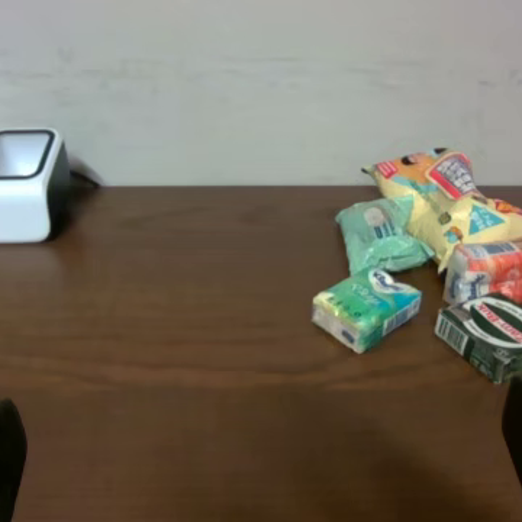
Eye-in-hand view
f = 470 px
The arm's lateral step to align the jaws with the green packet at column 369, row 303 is 8.6 centimeters right.
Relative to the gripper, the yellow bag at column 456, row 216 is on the right.
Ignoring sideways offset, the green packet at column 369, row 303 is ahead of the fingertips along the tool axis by 23.5 centimeters.
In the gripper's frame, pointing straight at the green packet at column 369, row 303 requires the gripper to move down.
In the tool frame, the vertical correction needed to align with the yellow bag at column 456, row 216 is 7.3 centimeters down.
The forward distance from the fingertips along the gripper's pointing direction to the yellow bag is 33.9 centimeters.
